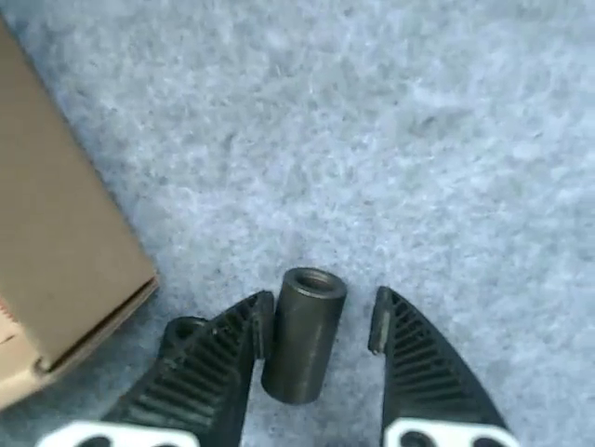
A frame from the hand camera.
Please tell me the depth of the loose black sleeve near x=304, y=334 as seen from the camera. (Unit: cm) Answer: 10.8 centimetres.
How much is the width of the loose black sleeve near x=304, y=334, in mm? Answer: 16 millimetres.
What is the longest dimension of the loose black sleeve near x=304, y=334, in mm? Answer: 37 millimetres.
